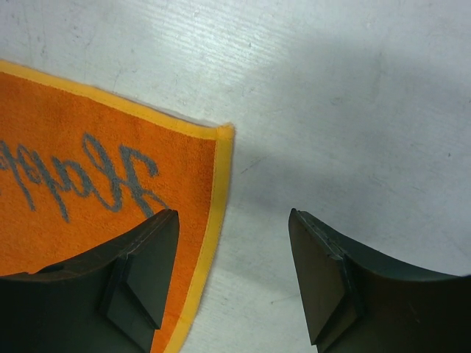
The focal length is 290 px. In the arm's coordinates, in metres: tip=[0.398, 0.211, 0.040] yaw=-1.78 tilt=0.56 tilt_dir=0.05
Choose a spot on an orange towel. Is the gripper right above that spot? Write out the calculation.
Orange towel: at (92, 161)
Going straight down, the gripper lands at: (238, 188)
Gap right in the picture ≈ -0.100 m
Gap up in the picture ≈ 0.012 m
Picture right, in the arm's axes = (cos(yaw), sin(yaw)) = (cos(-1.78), sin(-1.78)) = (-0.208, -0.978)
Picture up, in the arm's axes = (-sin(yaw), cos(yaw)) = (0.978, -0.208)
Move = gap right * picture right + gap up * picture up = -0.100 * (-0.208, -0.978) + 0.012 * (0.978, -0.208) = (0.033, 0.095) m
Target = tip + move = (0.398, 0.211) + (0.033, 0.095) = (0.431, 0.306) m
Length of the move = sqrt(0.033^2 + 0.095^2) = 0.101 m
Lined up (within 0.02 m)? 0.101 >= 0.02, so no
